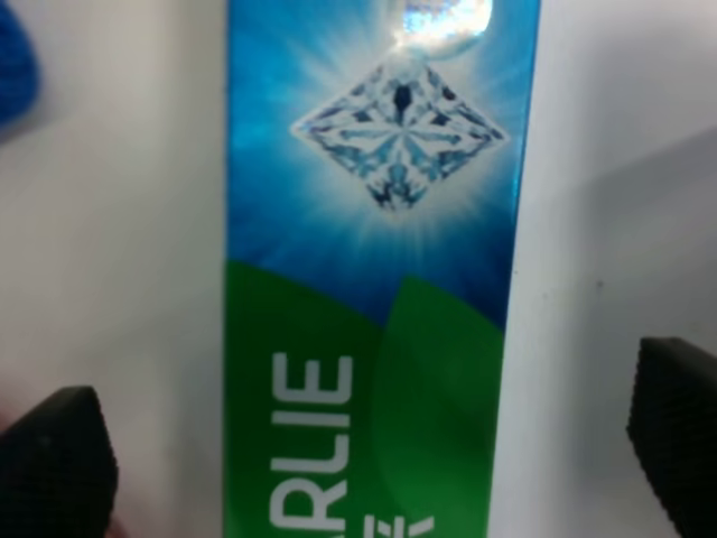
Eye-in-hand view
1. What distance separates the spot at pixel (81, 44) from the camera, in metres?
0.165
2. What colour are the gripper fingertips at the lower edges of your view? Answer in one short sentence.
They are black.
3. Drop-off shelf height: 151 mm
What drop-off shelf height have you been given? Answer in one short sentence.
The drop-off shelf height is 151 mm.
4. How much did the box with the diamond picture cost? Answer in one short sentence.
I can't tell its price from the photo.
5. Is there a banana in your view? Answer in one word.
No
